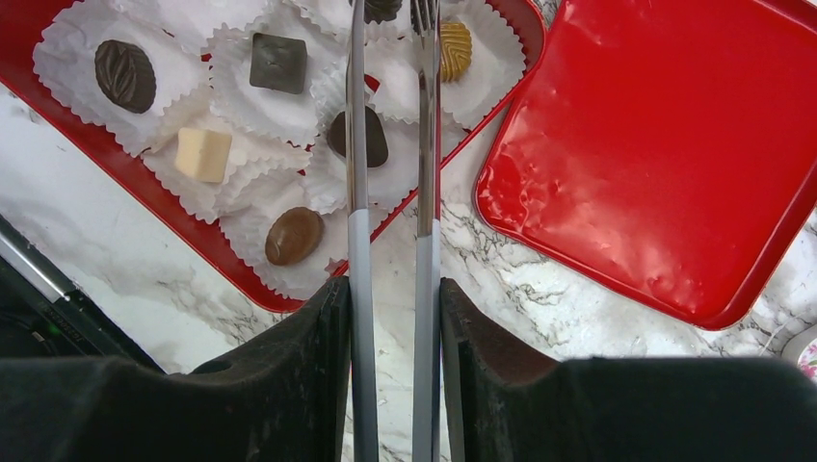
Input: What width must the gripper clear to close on the cream block?
Output: I'd put it at 2.5 centimetres.
Input: I need the width of the dark square.
Output: Approximately 2.8 centimetres.
Input: What is the distance between the camera and the box?
Output: That's 20.4 centimetres.
